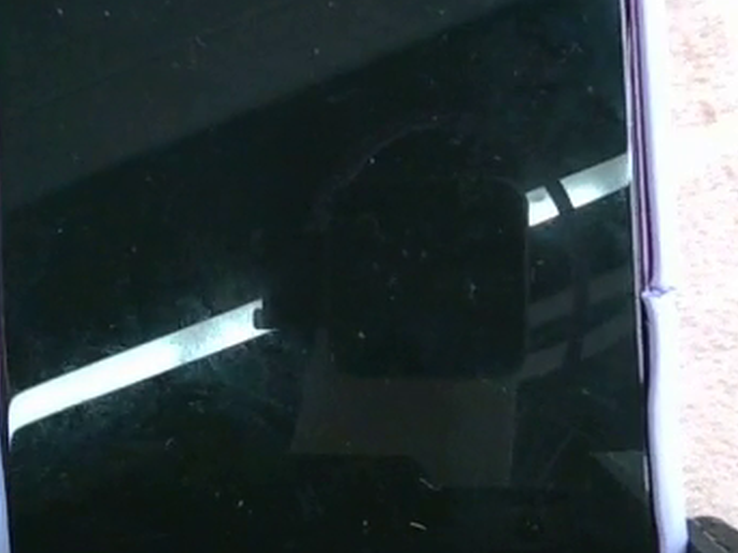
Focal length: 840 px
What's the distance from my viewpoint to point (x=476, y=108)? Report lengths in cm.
It's 8.8 cm away.

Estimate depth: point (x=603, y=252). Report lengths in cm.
Depth: 8.8 cm.

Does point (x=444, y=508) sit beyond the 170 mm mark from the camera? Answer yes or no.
no

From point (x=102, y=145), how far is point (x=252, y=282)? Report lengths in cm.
My estimate is 2.2 cm.

